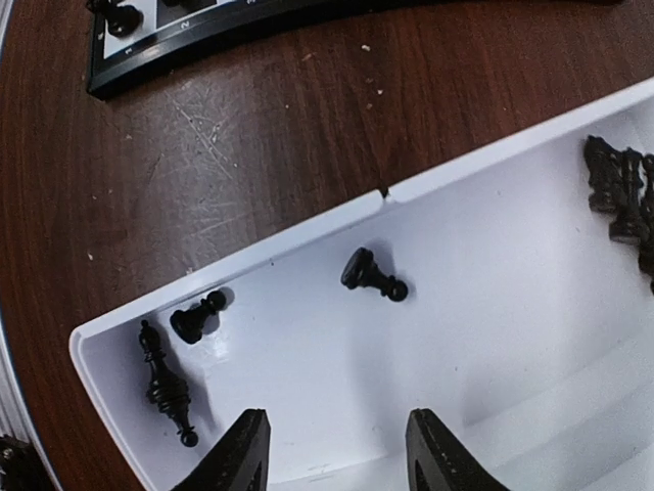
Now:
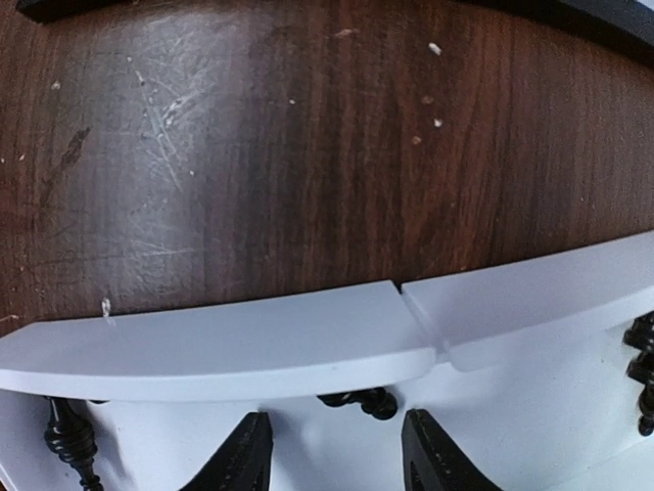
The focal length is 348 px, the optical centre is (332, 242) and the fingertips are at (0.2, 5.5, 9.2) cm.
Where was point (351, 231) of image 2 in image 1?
[343, 173]
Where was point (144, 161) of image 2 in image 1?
[203, 166]
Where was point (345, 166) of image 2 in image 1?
[329, 134]
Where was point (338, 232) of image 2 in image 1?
[335, 176]
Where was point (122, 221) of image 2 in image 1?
[194, 209]
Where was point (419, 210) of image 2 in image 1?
[384, 147]
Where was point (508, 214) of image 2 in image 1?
[448, 134]
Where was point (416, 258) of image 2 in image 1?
[391, 178]
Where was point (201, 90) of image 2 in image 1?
[230, 115]
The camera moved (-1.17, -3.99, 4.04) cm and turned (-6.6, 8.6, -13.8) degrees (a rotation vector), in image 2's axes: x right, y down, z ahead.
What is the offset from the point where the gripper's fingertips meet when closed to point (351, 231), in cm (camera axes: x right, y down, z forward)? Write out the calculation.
In image 1: (343, 173)
Lens distortion: small
Without the rotation = (343, 173) rotated by (6.6, -8.6, 13.8) degrees = (312, 129)
Disparity in y = 129 - 231 = -102 px
Pixels from centre = 129 - 242 = -113 px
Depth = (focal length · move down - pixels from centre · move ahead) / disparity = (348 · (-3.99) - (-113) · 4.04) / (-102) = (-1388.52 - (-456.52)) / (-102) = -932 / (-102) = 9.1 cm
Right of the camera = (x - centre x) · depth / focal length = (351 - 332) · 9.1 / 348 = 0.5 cm
Down from the camera = (y - centre y) · depth / focal length = (231 - 242) · 9.1 / 348 = -0.3 cm
Offset = (right, down, depth) - fingertips = (0.5, -0.3, 9.1) - (0.2, 5.5, 9.2) = (0.3, -5.8, -0.1) cm
If I closed now, would that point be between the fingertips? no
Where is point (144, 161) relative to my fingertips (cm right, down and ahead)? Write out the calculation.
In image 1: (203, 166)
Lens distortion: noticeable, but triangulation still works here
Without the rotation = (203, 166) rotated by (6.6, -8.6, 13.8) degrees = (164, 77)
Disparity in y = 77 - 161 = -84 px
Pixels from centre = 77 - 242 = -165 px
Depth = (focal length · move down - pixels from centre · move ahead) / disparity = (348 · (-3.99) - (-165) · 4.04) / (-84) = (-1388.52 - (-666.6)) / (-84) = -721.92 / (-84) = 8.6 cm
Right of the camera ≈ -5.3 cm
Down from the camera ≈ -2.3 cm
Offset = (right, down, depth) - fingertips = (-5.3, -2.3, 8.6) - (0.2, 5.5, 9.2) = (-5.5, -7.8, -0.6) cm
If I closed now, would that point be between the fingertips? no
